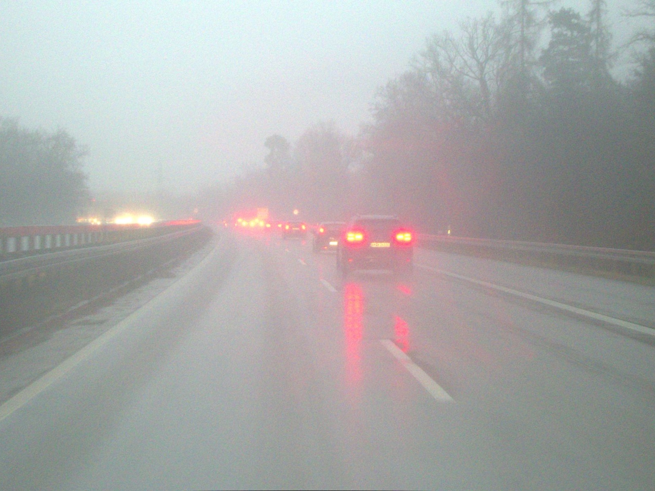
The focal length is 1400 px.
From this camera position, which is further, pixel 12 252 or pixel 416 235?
pixel 416 235

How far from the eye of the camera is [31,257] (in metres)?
24.3

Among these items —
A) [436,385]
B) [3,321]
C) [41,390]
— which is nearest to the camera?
[41,390]

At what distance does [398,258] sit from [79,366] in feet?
70.2

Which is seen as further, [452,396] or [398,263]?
[398,263]

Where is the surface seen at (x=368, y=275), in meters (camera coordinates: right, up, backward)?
(1.02, -0.76, -35.25)

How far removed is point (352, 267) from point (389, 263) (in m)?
0.94

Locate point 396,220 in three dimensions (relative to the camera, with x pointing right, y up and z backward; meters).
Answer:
(1.72, 0.63, -35.15)

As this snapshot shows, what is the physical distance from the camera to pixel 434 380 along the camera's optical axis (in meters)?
13.4

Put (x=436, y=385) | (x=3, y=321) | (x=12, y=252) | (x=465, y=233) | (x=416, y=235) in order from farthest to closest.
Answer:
(x=465, y=233), (x=416, y=235), (x=12, y=252), (x=3, y=321), (x=436, y=385)

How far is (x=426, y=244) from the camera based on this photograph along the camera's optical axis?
35282 mm

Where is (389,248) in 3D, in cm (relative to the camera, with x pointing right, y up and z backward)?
(156, -9, -3513)

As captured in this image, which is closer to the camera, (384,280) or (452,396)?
(452,396)

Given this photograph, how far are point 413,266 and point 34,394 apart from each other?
23635mm

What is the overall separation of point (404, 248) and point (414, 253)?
291mm

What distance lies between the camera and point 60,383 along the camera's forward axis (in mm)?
13035

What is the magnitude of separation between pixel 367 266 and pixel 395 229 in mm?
1162

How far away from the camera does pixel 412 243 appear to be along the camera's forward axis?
35.2m

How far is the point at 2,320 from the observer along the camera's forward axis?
1530cm

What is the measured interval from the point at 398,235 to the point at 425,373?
837 inches

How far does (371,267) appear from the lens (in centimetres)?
3512

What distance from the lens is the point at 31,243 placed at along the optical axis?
24179 mm

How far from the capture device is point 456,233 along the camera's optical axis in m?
70.5
